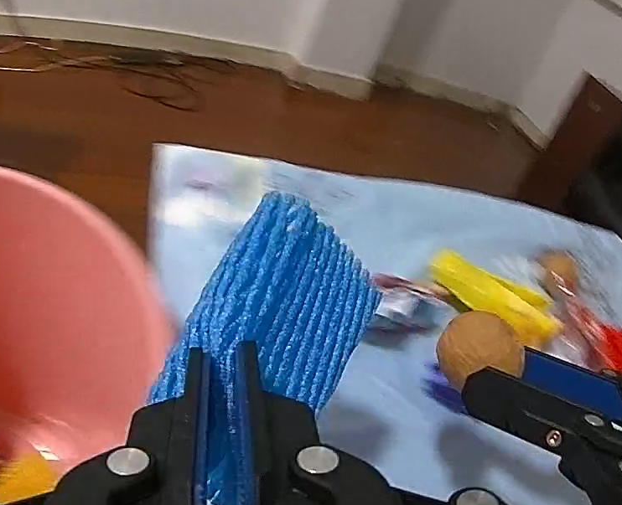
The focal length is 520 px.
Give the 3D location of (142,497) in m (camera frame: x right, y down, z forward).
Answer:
(-0.025, 0.040, 0.072)

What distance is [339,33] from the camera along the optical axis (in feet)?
5.379

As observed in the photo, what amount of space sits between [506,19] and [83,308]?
7.527 feet

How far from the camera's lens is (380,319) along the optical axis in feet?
0.949

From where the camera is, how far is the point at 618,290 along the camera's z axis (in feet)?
1.567

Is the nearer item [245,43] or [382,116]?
[245,43]

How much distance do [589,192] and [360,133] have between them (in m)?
0.767

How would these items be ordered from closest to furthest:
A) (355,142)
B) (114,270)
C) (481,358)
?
(481,358), (114,270), (355,142)

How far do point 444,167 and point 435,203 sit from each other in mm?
1387

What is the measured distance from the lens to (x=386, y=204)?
0.397 metres

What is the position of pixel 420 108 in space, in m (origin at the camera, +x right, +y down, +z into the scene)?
(0.465, -0.584, 2.048)

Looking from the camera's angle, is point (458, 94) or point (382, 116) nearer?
point (382, 116)

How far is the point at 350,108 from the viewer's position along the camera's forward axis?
1.780m

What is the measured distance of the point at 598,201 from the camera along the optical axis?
1216 mm

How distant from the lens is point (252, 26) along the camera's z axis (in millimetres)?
1628

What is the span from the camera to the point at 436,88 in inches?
86.12

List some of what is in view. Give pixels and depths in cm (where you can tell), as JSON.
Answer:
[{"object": "blue foam net", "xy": [278, 296]}, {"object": "walnut", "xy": [479, 351], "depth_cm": 17.5}]

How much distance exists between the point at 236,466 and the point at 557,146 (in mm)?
1512
